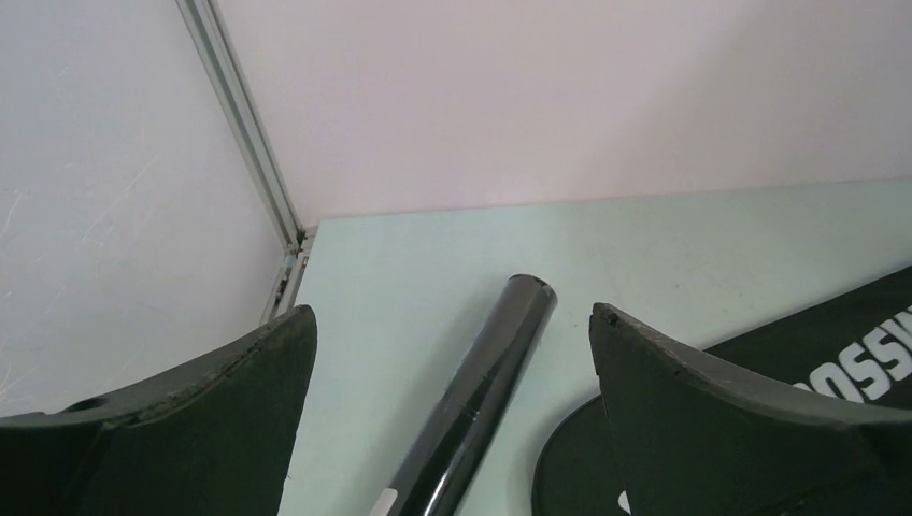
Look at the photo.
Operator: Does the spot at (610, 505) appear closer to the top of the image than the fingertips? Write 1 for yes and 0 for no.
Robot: 0
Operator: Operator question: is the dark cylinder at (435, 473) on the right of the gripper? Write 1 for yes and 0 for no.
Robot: 0
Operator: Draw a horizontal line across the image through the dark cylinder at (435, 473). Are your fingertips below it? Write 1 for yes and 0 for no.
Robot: 0
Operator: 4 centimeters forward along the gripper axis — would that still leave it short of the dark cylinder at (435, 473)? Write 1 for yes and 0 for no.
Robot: 0
